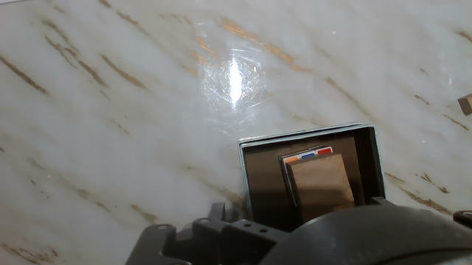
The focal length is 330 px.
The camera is 16.8 in above the table.
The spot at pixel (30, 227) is 0.0 in above the table.
